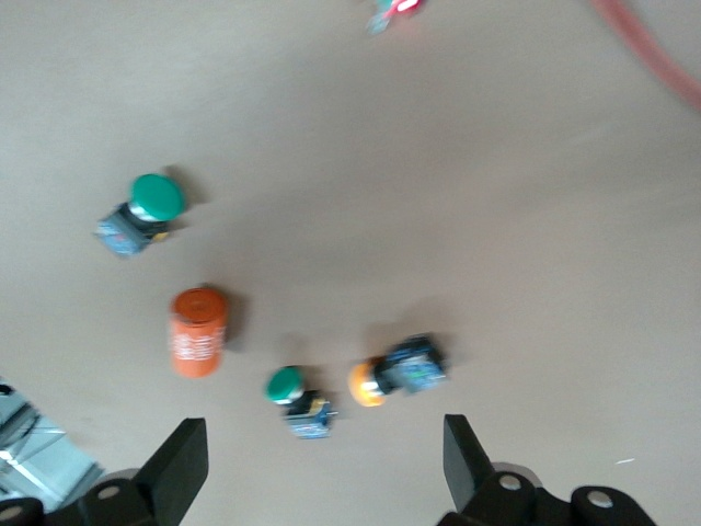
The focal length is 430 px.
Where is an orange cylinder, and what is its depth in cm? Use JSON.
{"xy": [197, 332], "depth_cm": 36.6}
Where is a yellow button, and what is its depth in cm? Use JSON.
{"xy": [397, 369], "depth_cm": 34.6}
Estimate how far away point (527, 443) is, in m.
0.40
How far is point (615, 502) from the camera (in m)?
0.09
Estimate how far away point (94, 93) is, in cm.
30.4
